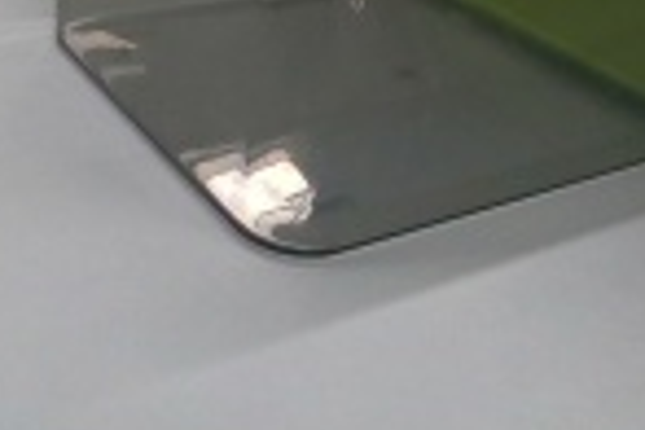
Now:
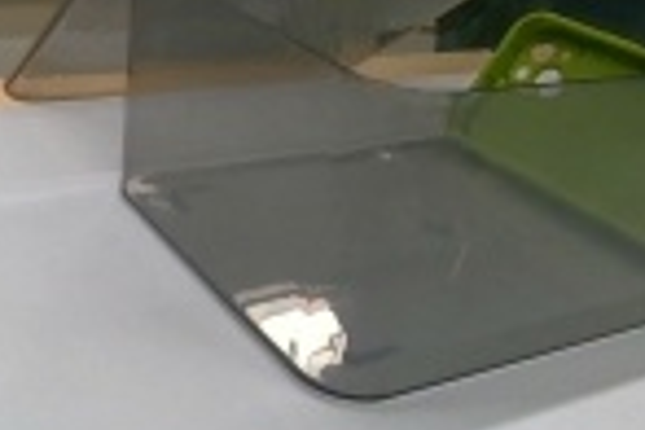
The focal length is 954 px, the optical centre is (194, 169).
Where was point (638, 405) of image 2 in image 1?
[609, 255]
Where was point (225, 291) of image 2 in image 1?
[169, 147]
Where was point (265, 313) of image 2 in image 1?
[214, 170]
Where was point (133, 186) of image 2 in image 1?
[69, 33]
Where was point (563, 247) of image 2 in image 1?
[533, 87]
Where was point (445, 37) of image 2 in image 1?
out of view
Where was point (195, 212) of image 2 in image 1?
[132, 59]
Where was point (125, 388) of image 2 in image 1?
[51, 250]
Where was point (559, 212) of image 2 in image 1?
[529, 48]
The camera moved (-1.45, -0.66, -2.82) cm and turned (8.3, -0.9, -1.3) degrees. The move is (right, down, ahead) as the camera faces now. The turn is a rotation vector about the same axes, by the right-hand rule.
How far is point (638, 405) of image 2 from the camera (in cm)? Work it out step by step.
Same point in image 1: (609, 255)
Lens distortion: small
With the camera's turn undone = (609, 255) rotated by (-8.3, 0.9, 1.3) degrees = (634, 408)
Disparity in x = 634 - 638 = -4 px, too small to triangulate
Estimated depth ≈ 29.2 cm
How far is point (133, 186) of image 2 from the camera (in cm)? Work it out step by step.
Same point in image 1: (69, 33)
Lens distortion: small
With the camera's turn undone = (69, 33) rotated by (-8.3, 0.9, 1.3) degrees = (87, 170)
Disparity in x = 87 - 133 = -46 px
Pixels from centre = 87 - 194 = -107 px
Depth = (focal length · move right - pixels from centre · move ahead) / disparity = (954 · (-1.45) - (-107) · (-2.82)) / (-46) = (-1383.3 - 301.74) / (-46) = -1685.04 / (-46) = 36.6 cm
